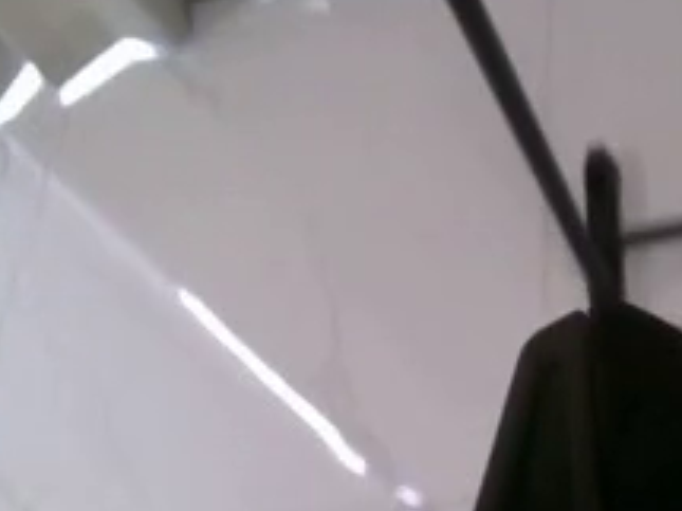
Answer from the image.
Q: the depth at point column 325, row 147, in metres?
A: 1.45
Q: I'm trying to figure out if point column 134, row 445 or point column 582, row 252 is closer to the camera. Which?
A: point column 582, row 252
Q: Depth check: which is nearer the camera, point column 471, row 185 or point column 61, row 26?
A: point column 471, row 185
